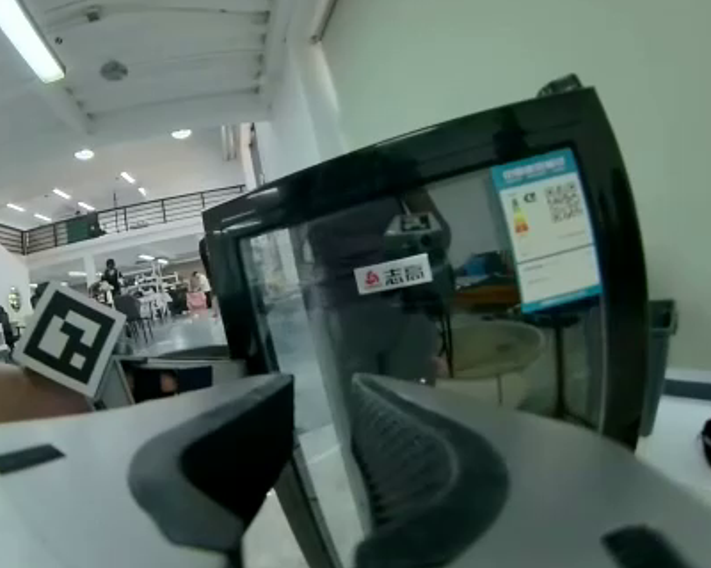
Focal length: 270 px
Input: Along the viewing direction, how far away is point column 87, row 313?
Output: About 0.13 m
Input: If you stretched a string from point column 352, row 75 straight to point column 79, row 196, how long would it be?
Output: About 6.44 m
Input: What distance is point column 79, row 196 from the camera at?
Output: About 3.78 m
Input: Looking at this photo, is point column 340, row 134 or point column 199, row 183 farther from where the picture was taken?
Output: Point column 199, row 183
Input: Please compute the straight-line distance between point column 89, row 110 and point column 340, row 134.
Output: About 2.50 m
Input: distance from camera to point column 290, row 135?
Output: About 1.94 m
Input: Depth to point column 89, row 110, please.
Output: About 1.47 m
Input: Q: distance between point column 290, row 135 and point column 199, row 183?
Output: About 4.66 m
